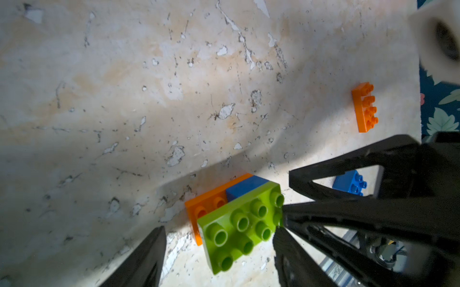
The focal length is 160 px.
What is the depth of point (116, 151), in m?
0.103
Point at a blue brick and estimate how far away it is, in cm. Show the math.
Pixel: (254, 181)
Edges: (226, 196), (262, 178)
Span in the image = √((262 - 226)² + (196 - 178)²) = 40 px
Real span ≈ 3.2 cm
Distance = focal length × real span / span in the image = 160 × 3.2 / 40 = 12.8 cm
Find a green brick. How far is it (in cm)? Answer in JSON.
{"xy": [241, 223], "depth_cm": 10.2}
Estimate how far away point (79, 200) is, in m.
0.096
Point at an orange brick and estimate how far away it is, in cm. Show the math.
Pixel: (365, 111)
Edges: (361, 83), (369, 129)
Span in the image = √((369 - 361)² + (129 - 83)²) = 47 px
Real span ≈ 6.7 cm
Distance = focal length × real span / span in the image = 160 × 6.7 / 47 = 22.8 cm
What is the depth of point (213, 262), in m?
0.097
